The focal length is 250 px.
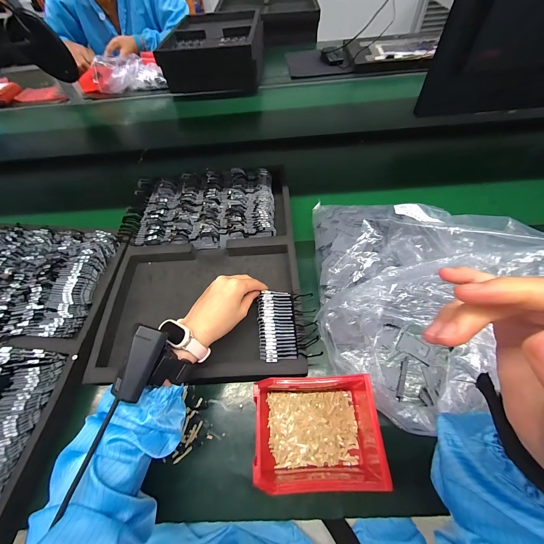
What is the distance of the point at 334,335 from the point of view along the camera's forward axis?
36.9 centimetres

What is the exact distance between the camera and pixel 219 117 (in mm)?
876

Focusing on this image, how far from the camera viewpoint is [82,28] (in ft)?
3.414

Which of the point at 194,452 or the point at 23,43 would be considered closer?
the point at 194,452

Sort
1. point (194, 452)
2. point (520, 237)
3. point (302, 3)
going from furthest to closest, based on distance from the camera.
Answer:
point (302, 3) > point (194, 452) > point (520, 237)

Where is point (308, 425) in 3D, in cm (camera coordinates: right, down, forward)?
(4.7, 19.4, 31.9)

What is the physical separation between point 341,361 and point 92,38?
1570 mm

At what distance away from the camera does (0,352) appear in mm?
359

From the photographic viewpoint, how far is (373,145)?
0.771m

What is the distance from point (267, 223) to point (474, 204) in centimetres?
46.6

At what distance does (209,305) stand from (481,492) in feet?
0.961

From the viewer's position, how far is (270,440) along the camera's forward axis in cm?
31.7

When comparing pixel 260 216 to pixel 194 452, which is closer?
pixel 194 452

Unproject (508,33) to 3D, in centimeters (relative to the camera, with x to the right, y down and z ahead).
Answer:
(43.3, -43.6, 46.0)

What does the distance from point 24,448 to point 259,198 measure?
1.608 feet

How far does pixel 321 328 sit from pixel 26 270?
0.500 metres

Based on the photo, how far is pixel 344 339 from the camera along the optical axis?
1.196 ft

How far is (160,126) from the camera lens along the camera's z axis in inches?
34.31

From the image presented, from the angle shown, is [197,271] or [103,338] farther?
[197,271]

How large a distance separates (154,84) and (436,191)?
944 mm

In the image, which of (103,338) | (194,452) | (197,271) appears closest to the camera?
(194,452)

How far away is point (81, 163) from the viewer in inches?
39.52

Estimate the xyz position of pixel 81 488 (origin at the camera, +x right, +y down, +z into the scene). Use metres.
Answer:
(-0.167, 0.189, 0.220)
